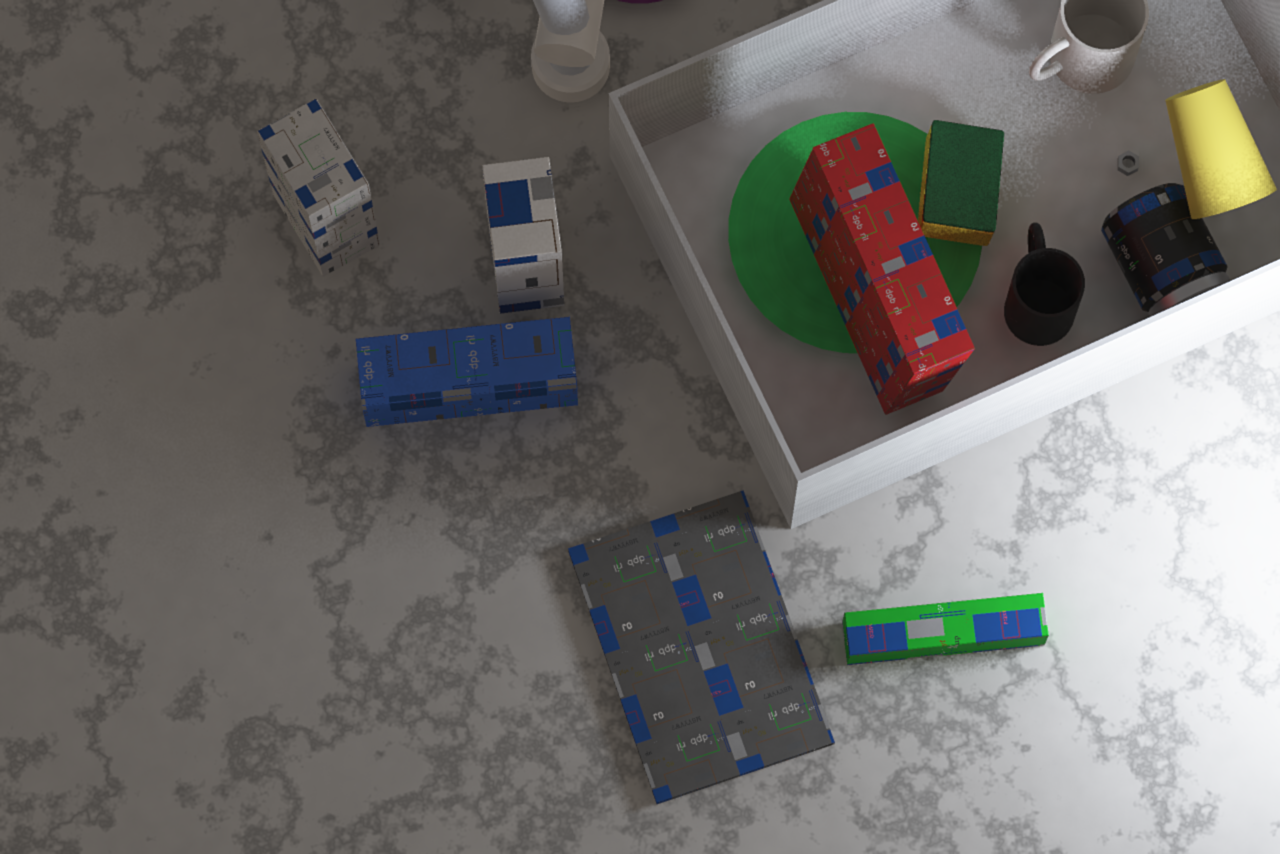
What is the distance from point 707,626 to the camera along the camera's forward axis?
378.6 cm

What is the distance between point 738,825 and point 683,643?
173 mm

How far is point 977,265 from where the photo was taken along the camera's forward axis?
3871 millimetres

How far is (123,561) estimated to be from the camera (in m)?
3.81

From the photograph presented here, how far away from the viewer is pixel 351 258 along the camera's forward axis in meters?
3.88

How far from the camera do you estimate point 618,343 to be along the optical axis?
3870mm

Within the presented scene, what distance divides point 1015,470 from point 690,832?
45.3 centimetres

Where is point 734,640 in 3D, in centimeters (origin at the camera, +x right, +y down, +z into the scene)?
(8.6, 19.4, 378.2)

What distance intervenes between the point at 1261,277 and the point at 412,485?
2.615 ft

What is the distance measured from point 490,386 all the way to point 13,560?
0.47m

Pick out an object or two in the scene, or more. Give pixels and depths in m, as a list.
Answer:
- cup [1216, 151]: 3.762 m
- book [700, 647]: 3.781 m

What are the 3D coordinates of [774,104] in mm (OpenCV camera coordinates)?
(127, -305, 3931)

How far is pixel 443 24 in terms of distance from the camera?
395.6 centimetres

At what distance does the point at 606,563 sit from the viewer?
12.473 ft

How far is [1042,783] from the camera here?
3758mm
